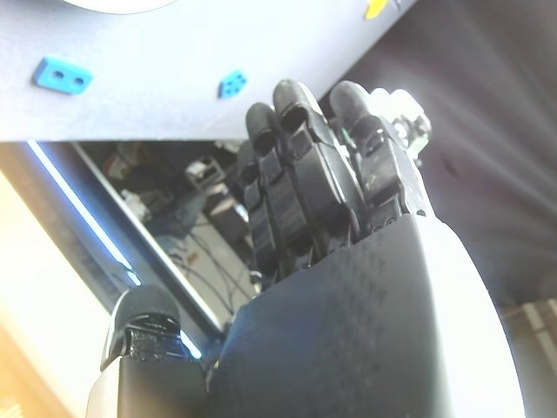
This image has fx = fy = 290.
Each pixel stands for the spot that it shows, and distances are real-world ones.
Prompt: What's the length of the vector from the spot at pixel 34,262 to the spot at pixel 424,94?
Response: roughly 969 mm

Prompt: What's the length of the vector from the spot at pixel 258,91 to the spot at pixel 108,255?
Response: roughly 407 mm

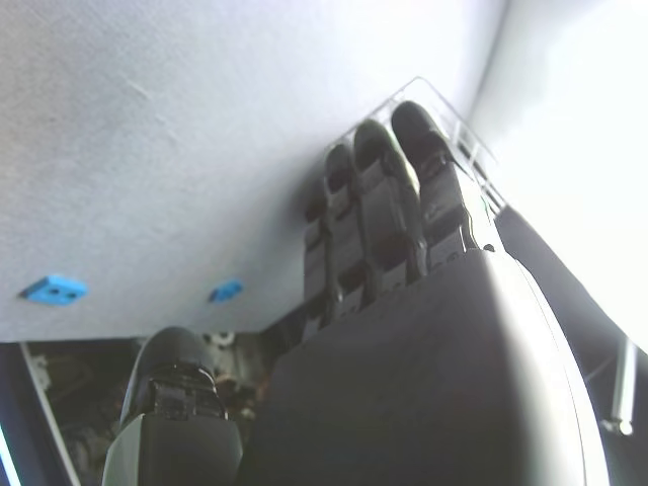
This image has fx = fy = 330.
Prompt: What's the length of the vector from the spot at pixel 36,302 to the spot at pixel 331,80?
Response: roughly 326 mm

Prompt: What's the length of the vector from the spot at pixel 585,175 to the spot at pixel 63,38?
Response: roughly 530 mm

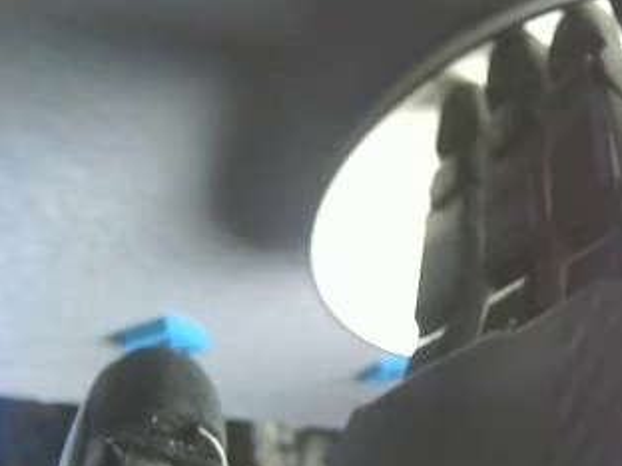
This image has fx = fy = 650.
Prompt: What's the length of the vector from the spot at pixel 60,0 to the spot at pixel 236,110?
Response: roughly 57 mm

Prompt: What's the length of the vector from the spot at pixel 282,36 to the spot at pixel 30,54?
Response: roughly 61 mm

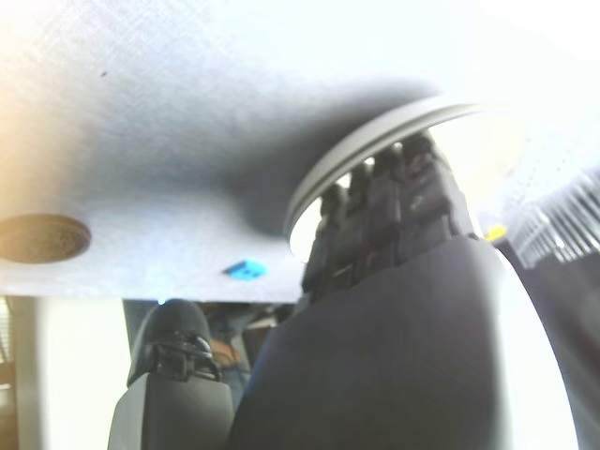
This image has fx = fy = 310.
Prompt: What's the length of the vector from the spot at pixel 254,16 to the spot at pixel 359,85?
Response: roughly 63 mm

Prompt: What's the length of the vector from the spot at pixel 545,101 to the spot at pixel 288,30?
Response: roughly 228 mm

